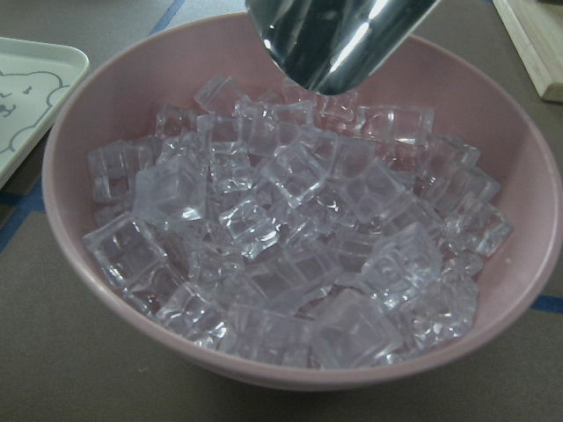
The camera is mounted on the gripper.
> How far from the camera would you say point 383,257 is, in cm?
17.4 cm.
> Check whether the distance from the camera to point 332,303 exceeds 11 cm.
Yes.
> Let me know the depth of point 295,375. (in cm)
10.9 cm.
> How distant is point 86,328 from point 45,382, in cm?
2.9 cm.
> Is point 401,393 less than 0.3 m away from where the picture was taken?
Yes.
